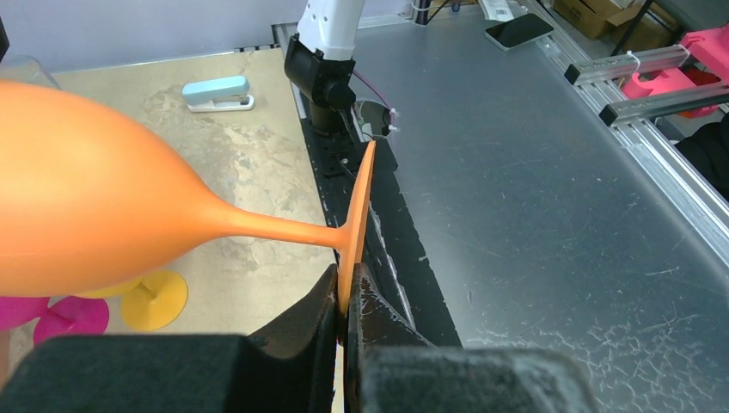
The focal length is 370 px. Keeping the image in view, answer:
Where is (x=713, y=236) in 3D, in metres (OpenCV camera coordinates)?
(0.494, 0.037, 0.526)

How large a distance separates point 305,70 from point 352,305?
423 millimetres

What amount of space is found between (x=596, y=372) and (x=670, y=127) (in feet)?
2.489

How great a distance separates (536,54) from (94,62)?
857 mm

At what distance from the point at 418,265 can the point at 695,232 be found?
1.364 feet

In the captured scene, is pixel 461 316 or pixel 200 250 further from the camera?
pixel 200 250

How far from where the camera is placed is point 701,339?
0.443 metres

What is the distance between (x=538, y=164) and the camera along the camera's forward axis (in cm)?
58.0

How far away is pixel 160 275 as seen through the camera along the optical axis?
450 mm

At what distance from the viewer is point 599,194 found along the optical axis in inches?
21.90

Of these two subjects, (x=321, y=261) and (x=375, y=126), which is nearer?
(x=321, y=261)

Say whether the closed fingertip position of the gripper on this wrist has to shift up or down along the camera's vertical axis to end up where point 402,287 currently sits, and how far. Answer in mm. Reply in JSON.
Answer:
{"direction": "down", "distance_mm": 70}

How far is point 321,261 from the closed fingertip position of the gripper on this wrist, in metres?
0.336

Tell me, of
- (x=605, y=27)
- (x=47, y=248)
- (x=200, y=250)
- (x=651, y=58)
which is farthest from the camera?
(x=605, y=27)

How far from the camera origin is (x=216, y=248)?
0.478m

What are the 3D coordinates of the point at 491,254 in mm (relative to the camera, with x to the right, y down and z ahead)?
(161, 58, 488)

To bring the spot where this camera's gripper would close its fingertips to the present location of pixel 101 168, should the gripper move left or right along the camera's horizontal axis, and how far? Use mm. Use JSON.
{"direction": "left", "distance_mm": 77}

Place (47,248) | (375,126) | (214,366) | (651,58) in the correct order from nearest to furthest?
(214,366)
(47,248)
(375,126)
(651,58)

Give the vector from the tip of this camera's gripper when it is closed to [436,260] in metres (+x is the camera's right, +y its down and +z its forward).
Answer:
(0.094, 0.040, 0.331)

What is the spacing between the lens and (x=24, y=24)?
614 mm

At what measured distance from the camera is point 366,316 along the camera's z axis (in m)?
0.091

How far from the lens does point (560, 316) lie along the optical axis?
447 millimetres

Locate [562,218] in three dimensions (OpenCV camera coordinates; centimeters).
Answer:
(27.6, 1.3, 52.7)

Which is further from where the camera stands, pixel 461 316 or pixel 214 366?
pixel 461 316

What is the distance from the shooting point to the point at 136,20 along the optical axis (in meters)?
0.652

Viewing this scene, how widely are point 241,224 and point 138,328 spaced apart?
378mm

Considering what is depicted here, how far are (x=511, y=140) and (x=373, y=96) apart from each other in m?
0.243
